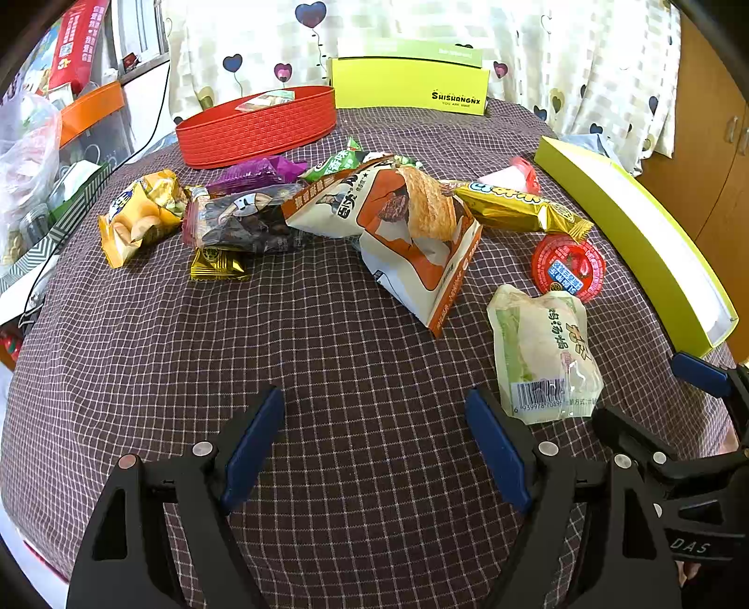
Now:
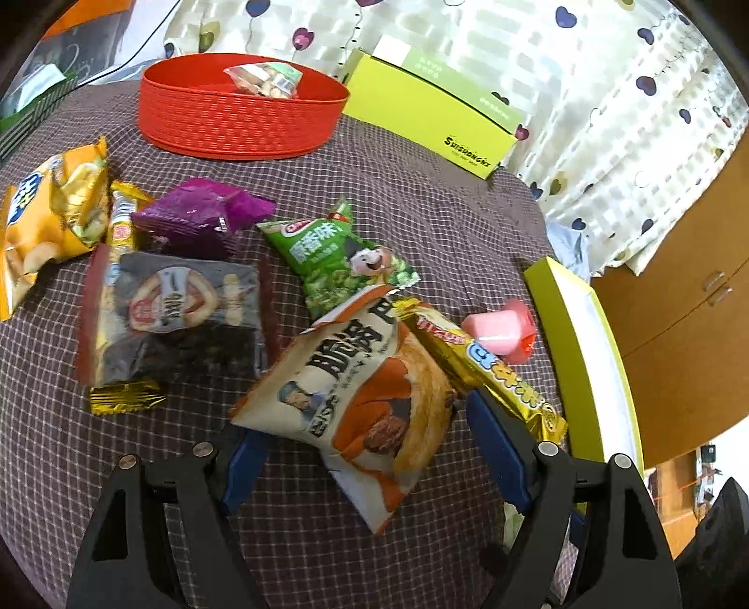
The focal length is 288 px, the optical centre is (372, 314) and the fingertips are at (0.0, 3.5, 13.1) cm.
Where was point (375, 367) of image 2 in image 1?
[375, 174]
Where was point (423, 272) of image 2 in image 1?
[435, 172]
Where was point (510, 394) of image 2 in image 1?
[513, 200]
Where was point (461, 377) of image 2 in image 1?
[481, 213]
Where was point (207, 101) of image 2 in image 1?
[234, 122]
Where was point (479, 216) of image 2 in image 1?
[476, 132]
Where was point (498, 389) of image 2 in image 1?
[504, 200]
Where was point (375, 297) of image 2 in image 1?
[379, 160]
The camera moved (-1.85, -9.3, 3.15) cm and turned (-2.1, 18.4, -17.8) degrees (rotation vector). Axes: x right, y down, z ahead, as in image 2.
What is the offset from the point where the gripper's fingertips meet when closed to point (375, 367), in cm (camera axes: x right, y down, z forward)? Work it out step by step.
In image 1: (375, 174)
Lens distortion: small
Without the rotation = (375, 174) rotated by (2.1, -18.4, 17.8) degrees = (328, 151)
Shift in y = 151 - 367 = -216 px
Pixels from centre = 151 - 314 = -163 px
Depth = (focal length · move down - pixels from centre · move ahead) / shift = (288 · (-9.3) - (-163) · 3.15) / (-216) = (-2678.4 - (-513.45)) / (-216) = -2164.95 / (-216) = 10.0 cm
Right of the camera = (x - centre x) · depth / focal length = (375 - 372) · 10.0 / 288 = 0.1 cm
Down from the camera = (y - centre y) · depth / focal length = (367 - 314) · 10.0 / 288 = 1.8 cm
Offset = (right, down, depth) - fingertips = (0.1, 1.8, 10.0) - (0.0, 3.5, 13.1) = (0.1, -1.7, -3.1) cm
Would closing now pinch that exact spot? no
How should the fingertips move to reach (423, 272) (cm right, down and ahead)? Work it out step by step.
In image 1: (435, 172)
Lens distortion: too large to triangulate
Estimated depth ≈ 20.8 cm
Right of the camera = (x - centre x) · depth / focal length = (423 - 372) · 20.8 / 288 = 3.7 cm
Down from the camera = (y - centre y) · depth / focal length = (272 - 314) · 20.8 / 288 = -3.0 cm
Offset = (right, down, depth) - fingertips = (3.7, -3.0, 20.8) - (0.0, 3.5, 13.1) = (3.7, -6.5, 7.7) cm
Would closing now pinch that exact spot? no
